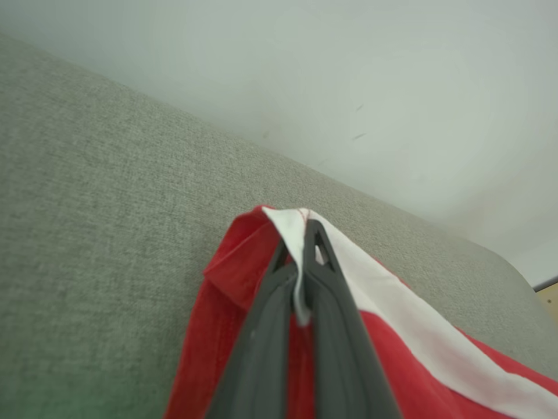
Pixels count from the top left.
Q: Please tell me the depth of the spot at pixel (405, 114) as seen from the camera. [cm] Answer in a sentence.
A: The depth of the spot at pixel (405, 114) is 38.1cm.
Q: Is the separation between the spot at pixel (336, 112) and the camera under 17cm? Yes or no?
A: no
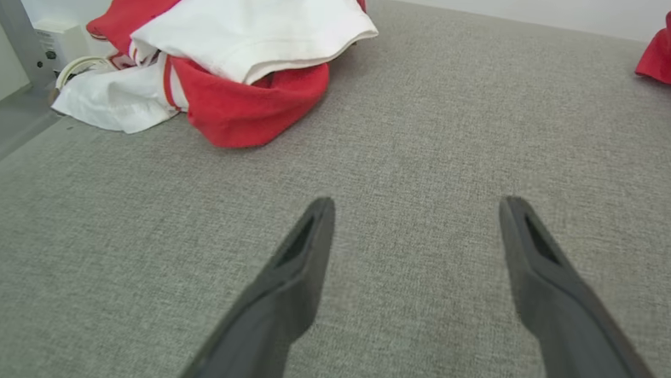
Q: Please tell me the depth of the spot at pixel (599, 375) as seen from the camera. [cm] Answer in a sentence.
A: The depth of the spot at pixel (599, 375) is 5.6cm.
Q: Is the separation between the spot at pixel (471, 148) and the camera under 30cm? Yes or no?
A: yes
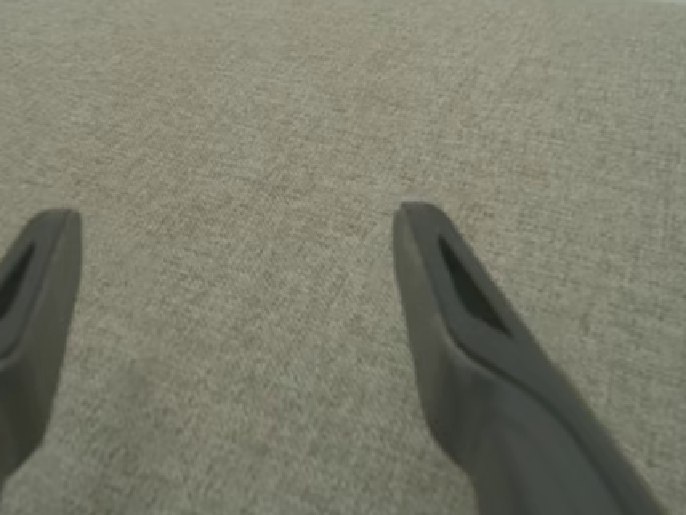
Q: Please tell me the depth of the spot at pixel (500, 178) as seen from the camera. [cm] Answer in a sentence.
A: The depth of the spot at pixel (500, 178) is 16.6cm.
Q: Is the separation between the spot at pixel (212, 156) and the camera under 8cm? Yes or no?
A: no
